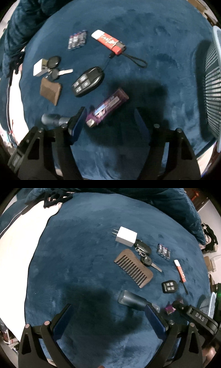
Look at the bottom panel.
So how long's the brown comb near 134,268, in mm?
92 millimetres

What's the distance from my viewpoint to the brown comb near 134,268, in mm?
182 millimetres

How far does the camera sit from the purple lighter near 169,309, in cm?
16.2 centimetres

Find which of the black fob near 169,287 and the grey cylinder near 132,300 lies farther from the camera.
the black fob

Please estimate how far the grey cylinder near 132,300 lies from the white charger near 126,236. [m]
0.144 metres

